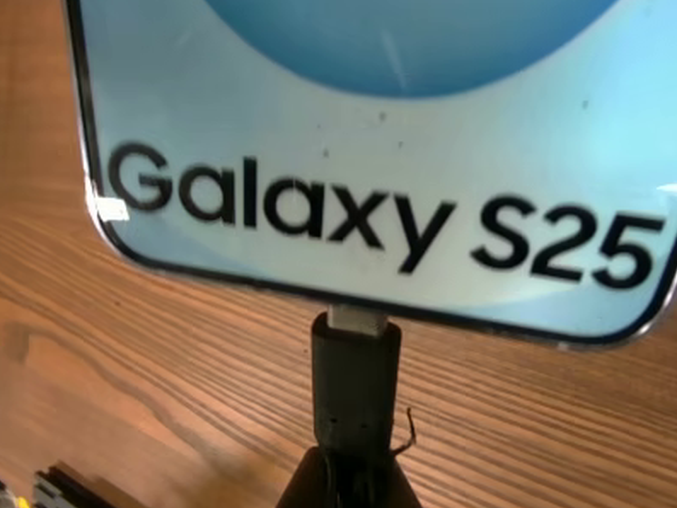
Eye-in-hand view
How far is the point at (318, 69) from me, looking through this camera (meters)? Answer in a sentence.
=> The range from the camera to the point at (318, 69) is 0.052 m.
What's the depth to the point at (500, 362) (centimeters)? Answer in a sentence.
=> Measured from the camera, the point at (500, 362) is 30.6 cm away.
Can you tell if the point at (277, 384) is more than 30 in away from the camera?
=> No.
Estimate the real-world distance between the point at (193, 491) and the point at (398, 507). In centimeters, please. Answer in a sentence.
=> The 3D distance between the point at (193, 491) and the point at (398, 507) comes to 42.0 cm.
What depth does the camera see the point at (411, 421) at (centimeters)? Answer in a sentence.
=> The range from the camera to the point at (411, 421) is 33.1 cm.
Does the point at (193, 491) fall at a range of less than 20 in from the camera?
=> Yes.
